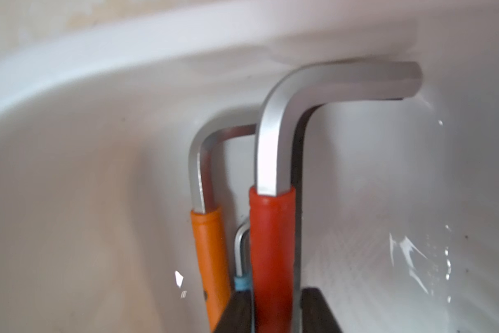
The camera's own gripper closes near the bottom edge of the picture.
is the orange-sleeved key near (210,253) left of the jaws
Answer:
Yes.
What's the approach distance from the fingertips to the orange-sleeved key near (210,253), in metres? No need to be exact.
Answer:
~0.01 m.
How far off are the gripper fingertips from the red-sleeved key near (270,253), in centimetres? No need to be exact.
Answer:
~3 cm.
